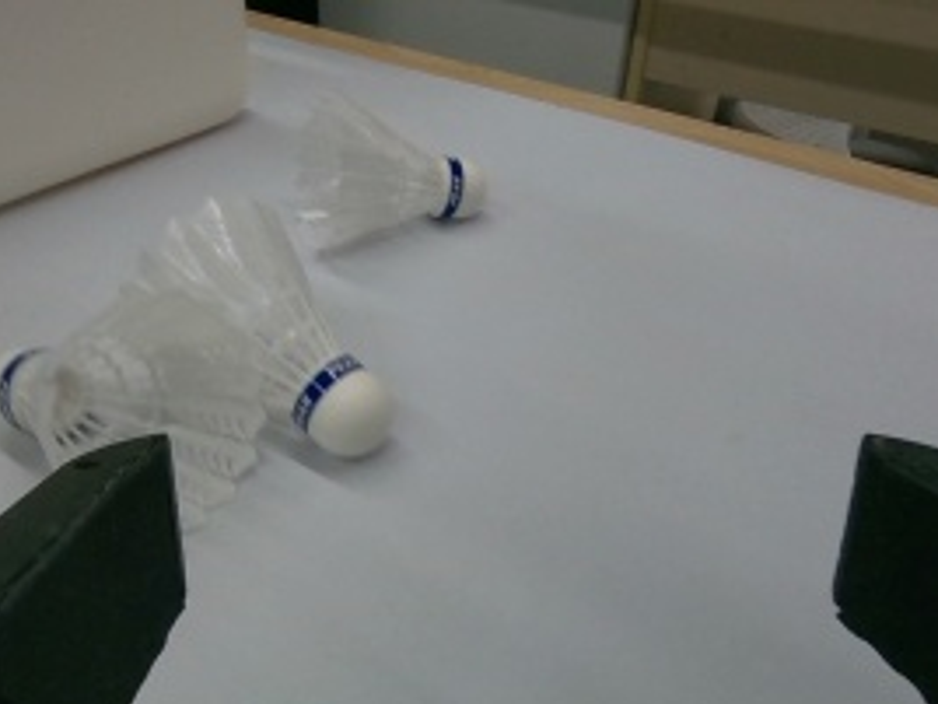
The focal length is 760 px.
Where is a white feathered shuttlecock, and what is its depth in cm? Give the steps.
Pixel: (148, 373)
Edge pixels: (49, 347), (249, 440)
Size in pixels = √((249 - 49)² + (440 - 347)²) = 221 px
Actual size ≈ 6.1 cm
Distance from the camera = focal length × actual size / size in pixels = 760 × 6.1 / 221 = 21.0 cm
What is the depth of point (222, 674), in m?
0.172
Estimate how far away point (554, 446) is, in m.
0.230
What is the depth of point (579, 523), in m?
0.207
